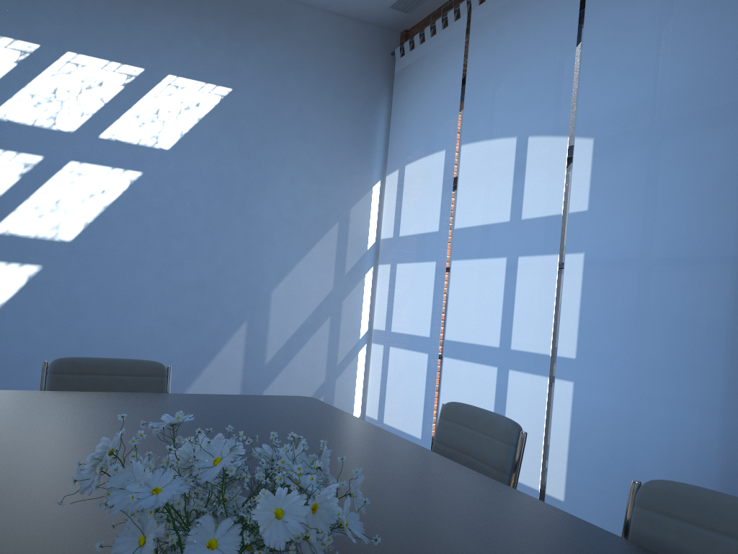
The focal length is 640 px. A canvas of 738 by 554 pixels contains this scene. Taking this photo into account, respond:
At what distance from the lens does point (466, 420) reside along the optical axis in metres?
2.38

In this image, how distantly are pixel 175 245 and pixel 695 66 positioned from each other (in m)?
4.04

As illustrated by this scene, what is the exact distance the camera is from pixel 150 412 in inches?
91.7

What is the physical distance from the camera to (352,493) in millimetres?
725

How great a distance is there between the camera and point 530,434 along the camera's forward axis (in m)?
4.02

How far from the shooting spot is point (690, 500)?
1398 millimetres

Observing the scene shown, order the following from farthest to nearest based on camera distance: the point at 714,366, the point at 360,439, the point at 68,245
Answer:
the point at 68,245 → the point at 714,366 → the point at 360,439

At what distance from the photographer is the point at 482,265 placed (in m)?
4.63

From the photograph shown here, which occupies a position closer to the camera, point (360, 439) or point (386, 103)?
point (360, 439)

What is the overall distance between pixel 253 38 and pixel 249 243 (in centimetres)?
182

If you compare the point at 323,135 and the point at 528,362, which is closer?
the point at 528,362

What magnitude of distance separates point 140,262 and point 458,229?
104 inches

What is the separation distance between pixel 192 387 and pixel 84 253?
141 cm

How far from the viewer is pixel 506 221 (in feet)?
14.5

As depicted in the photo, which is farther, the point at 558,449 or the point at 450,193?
the point at 450,193

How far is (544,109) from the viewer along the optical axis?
4.15 metres

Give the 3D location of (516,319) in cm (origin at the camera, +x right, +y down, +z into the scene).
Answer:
(98, 12, 424)

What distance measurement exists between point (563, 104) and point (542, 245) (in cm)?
88

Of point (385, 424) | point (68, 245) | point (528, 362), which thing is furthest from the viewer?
point (385, 424)

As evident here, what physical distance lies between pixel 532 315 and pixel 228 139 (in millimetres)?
3134

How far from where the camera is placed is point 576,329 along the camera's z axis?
12.3 ft

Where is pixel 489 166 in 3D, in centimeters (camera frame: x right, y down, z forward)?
(88, -99, 465)

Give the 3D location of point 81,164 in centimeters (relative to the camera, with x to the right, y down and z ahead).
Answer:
(-230, -110, 511)
